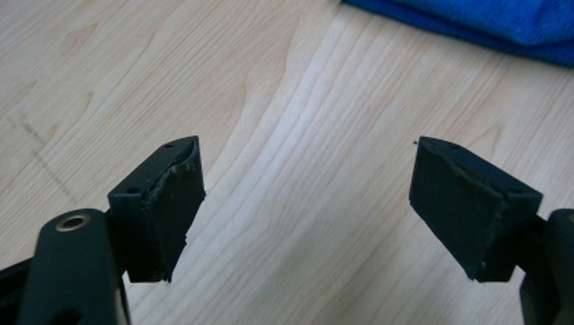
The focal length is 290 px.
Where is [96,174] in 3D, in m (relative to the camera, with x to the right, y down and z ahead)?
(-0.117, 0.007, 0.180)

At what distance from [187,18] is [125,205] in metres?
0.201

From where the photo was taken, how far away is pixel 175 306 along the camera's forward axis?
138 mm

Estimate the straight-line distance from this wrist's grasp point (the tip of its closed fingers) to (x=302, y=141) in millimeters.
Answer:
50

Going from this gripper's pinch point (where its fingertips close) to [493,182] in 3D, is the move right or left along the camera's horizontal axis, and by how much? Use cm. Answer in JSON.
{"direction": "right", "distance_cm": 4.0}

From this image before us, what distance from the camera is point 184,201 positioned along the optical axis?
88 mm

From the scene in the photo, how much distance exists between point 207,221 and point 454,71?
0.154 meters

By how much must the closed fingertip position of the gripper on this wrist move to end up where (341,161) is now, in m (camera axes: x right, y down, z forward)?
(0.018, -0.002, 0.038)

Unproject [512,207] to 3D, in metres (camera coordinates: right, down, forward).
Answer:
(0.051, 0.010, 0.067)

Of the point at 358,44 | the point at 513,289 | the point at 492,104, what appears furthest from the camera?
the point at 358,44

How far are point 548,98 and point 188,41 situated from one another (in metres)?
0.218

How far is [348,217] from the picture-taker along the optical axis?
13.8 centimetres

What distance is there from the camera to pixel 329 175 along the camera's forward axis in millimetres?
148

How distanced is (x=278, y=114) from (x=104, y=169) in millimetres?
112

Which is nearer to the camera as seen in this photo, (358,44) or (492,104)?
(492,104)

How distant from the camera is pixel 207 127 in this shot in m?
0.176

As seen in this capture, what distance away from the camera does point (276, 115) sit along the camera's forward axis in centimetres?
17.0

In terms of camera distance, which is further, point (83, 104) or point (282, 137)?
point (83, 104)

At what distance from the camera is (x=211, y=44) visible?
206mm

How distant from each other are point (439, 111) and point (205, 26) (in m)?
0.170

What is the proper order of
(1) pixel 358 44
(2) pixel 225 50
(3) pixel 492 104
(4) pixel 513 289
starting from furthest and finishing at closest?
(2) pixel 225 50, (1) pixel 358 44, (3) pixel 492 104, (4) pixel 513 289

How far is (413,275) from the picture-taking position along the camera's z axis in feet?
0.402

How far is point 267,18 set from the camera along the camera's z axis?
0.672 ft

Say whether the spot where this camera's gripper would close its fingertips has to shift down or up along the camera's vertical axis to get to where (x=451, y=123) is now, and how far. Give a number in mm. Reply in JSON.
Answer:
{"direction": "up", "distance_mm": 21}

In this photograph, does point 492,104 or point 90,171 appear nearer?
point 492,104

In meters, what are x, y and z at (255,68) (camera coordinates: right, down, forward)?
(-0.020, -0.060, 0.188)

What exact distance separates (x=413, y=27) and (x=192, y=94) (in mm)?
142
